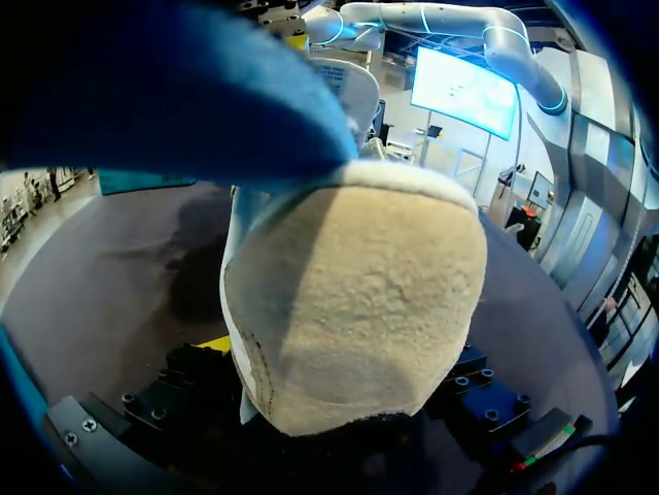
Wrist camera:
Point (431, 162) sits 328 cm from the camera.
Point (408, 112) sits 335 cm from the camera.
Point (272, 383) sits 5 cm from the camera.
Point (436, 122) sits 308 cm from the camera.
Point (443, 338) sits 5 cm from the camera.
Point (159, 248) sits 18 cm from the camera.
